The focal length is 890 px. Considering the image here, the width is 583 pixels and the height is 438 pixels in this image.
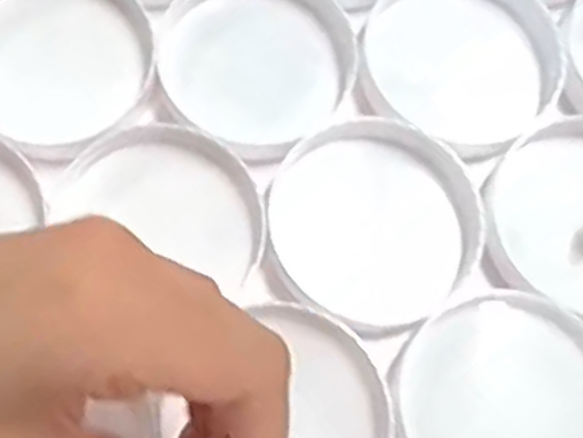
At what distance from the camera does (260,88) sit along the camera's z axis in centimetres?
35.7

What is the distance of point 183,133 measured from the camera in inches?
13.05

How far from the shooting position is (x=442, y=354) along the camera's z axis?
0.331 metres

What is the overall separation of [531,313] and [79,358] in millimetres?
193

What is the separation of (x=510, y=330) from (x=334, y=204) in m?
0.077

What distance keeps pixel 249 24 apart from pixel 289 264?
10.1 cm

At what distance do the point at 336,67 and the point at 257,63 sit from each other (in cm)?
3.2

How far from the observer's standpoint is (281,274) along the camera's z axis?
1.103 feet

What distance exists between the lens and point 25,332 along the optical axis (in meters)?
0.188

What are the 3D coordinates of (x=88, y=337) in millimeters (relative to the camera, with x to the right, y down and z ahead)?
(-42, 25, 184)

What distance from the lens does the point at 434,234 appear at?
0.338 meters

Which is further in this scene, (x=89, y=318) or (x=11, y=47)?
(x=11, y=47)

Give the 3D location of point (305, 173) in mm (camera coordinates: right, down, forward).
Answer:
(5, -17, 344)

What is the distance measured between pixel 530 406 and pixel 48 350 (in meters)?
0.195

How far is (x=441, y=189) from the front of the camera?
34.1cm

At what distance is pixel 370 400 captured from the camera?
32.0 centimetres

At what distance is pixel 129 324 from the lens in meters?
0.185

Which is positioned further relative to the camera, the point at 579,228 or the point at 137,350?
the point at 579,228

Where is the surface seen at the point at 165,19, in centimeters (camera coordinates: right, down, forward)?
(-5.1, -8.1, 35.2)

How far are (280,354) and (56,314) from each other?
5.4cm
